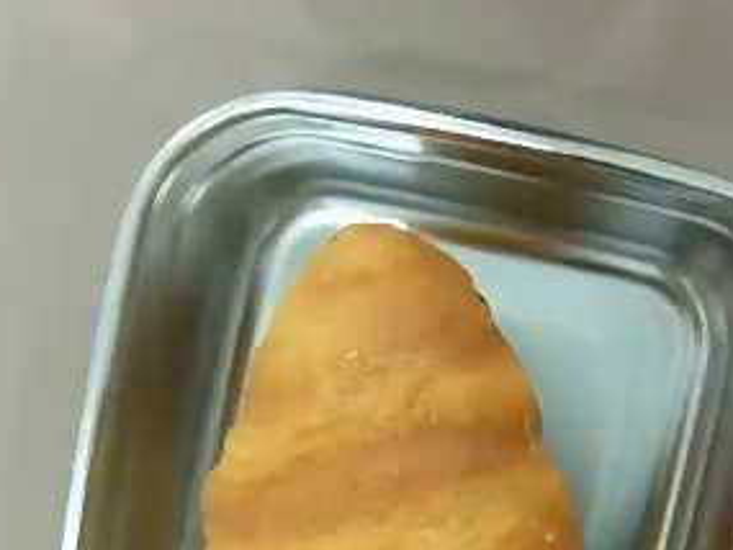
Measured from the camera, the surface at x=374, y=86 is 8.3 inches away.
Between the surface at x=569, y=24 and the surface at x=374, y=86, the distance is 1.8 inches.
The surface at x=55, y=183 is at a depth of 8.8 inches.
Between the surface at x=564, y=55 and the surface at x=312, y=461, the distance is 5.2 inches.
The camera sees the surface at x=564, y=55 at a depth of 8.1 inches.
